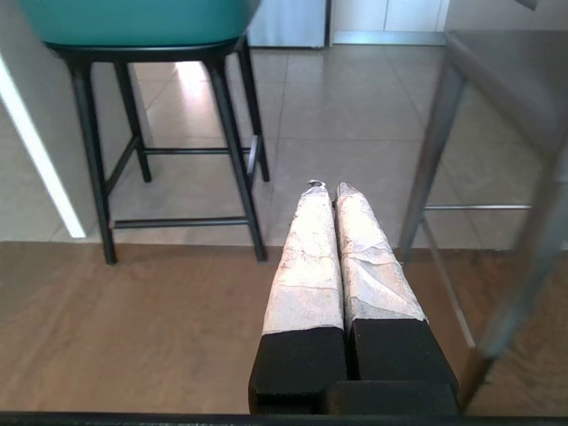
Prompt: Compare the spot at pixel 469,17 with the spot at pixel 178,22: which one is closer to the camera?
Response: the spot at pixel 178,22

Prompt: Depth estimate for the spot at pixel 49,123, please. [cm] No need to be exact.
Response: about 94 cm

Prompt: does the spot at pixel 116,378 exceed 100 cm in distance from the camera
Response: no

Prompt: Is it the spot at pixel 10,223 or the spot at pixel 193,351 that's closer to the camera?
Response: the spot at pixel 193,351

Prompt: is the camera less than 200 cm away from the spot at pixel 99,370
Response: yes

Prompt: Between the spot at pixel 193,351 and the spot at pixel 178,22, how far is it, in cm? No need to be exact.
Response: about 64 cm

Prompt: what is distance between the spot at pixel 49,123 and the spot at pixel 99,370
[cm] No need to be exact.
Response: about 58 cm

